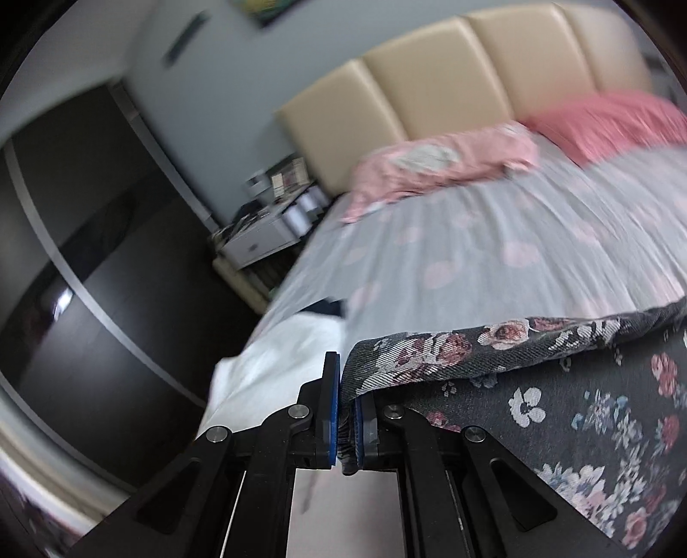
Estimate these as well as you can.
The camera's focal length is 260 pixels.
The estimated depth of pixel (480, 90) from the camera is 67cm.
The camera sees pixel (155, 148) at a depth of 120cm.
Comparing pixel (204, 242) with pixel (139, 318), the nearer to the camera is pixel (139, 318).
